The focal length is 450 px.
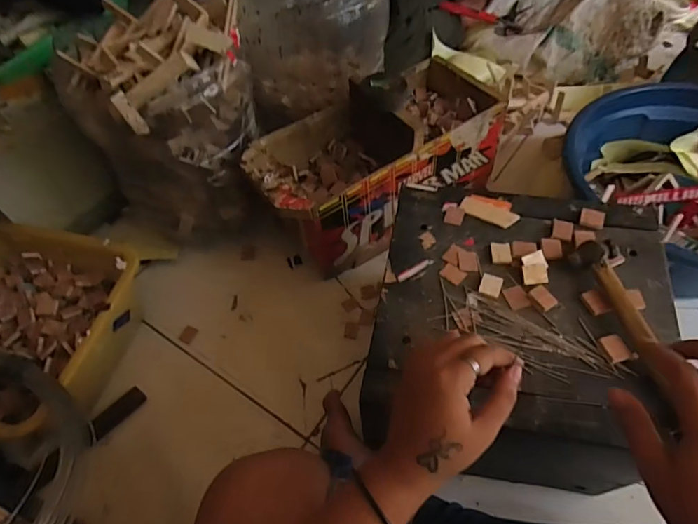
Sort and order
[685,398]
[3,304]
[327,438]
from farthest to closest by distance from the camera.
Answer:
[3,304], [327,438], [685,398]

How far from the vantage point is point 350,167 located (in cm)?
72.6

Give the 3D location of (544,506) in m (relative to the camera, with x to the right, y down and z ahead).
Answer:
(0.229, 0.288, 0.500)

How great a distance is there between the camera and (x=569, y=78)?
0.95 metres

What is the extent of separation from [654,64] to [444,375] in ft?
3.40

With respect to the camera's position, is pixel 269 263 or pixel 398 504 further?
pixel 269 263

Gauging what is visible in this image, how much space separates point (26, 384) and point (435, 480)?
0.49 metres

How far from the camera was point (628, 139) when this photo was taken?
0.75 meters

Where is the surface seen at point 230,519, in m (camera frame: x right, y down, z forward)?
(-0.092, 0.200, 0.331)

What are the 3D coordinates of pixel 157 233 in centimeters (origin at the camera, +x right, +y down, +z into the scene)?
(-31.4, -4.3, 74.1)

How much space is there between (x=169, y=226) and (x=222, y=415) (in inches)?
12.28

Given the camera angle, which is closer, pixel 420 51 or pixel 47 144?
pixel 47 144

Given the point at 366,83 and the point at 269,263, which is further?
the point at 269,263

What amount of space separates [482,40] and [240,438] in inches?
36.51

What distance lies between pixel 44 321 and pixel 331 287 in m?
0.39

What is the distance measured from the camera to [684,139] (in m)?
0.72

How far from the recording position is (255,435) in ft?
1.91

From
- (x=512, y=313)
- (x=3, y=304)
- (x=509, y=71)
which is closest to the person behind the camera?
(x=512, y=313)

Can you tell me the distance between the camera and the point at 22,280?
647 millimetres

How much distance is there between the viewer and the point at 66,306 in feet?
2.00

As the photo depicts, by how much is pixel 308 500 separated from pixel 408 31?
90.3 cm

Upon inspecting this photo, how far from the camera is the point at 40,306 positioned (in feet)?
1.99

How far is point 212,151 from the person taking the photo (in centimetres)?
64.6
